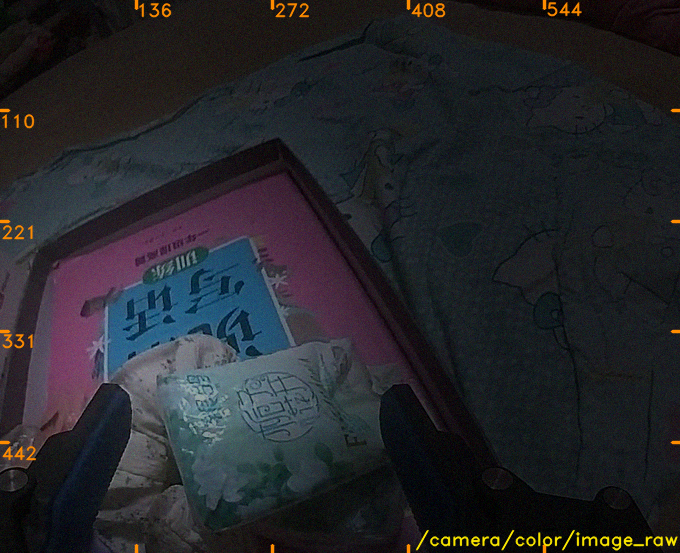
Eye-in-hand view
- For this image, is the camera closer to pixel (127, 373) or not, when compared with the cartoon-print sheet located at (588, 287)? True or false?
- true
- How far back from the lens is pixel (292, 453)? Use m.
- Seen from the camera, pixel (292, 453) lies at a depth of 0.121 m.
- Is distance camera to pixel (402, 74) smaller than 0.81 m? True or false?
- true
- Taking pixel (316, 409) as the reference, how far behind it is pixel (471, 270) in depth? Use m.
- The camera's distance to pixel (471, 270) is greater than its distance to pixel (316, 409) by 0.101 m.
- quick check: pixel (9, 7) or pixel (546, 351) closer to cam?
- For pixel (9, 7) versus pixel (546, 351), closer to the camera is pixel (546, 351).
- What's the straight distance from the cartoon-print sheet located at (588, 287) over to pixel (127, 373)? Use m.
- distance from the cartoon-print sheet located at (588, 287) to pixel (127, 373) is roughly 0.218 m
